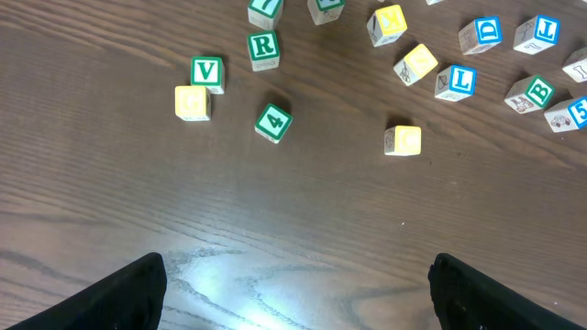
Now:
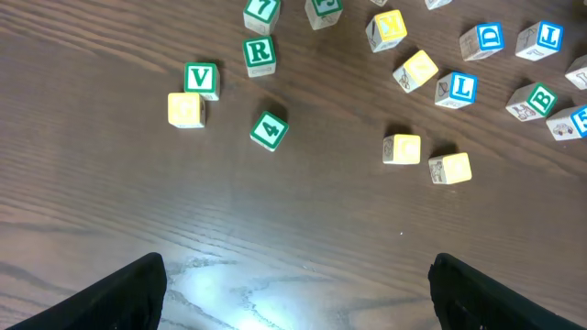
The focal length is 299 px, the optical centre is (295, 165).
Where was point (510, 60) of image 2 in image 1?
[508, 54]
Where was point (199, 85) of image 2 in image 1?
[205, 78]
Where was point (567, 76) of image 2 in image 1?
[564, 69]
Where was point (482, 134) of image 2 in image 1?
[482, 126]
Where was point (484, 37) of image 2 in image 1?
[483, 30]
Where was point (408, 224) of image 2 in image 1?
[410, 214]
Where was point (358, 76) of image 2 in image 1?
[359, 70]
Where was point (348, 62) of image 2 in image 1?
[350, 56]
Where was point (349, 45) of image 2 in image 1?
[351, 39]
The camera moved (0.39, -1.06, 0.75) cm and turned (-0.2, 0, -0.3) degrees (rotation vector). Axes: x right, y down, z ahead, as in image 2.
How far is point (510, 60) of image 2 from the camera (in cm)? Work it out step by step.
Match in image 1: (508, 54)
Lens distortion: small
Without the rotation = (508, 54) rotated by (0.2, 0, 0.3) degrees = (509, 54)
Parallax in y = 54 - 60 = -6 px, too small to triangulate
Estimated depth ≈ 36.4 cm
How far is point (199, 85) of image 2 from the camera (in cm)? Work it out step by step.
Match in image 1: (205, 78)
Lens distortion: small
Without the rotation = (205, 78) rotated by (0.2, 0, 0.3) degrees = (205, 76)
Parallax in y = 76 - 85 = -9 px, too small to triangulate
Estimated depth ≈ 29.4 cm
